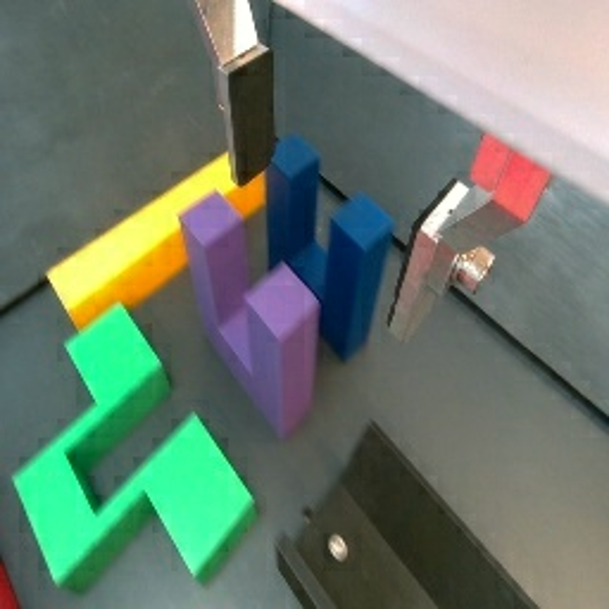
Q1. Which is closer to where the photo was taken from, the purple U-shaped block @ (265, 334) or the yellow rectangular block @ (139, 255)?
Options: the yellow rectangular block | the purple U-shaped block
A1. the purple U-shaped block

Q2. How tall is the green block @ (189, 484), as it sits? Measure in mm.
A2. 30 mm

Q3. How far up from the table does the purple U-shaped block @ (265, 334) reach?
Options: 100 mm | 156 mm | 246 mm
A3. 100 mm

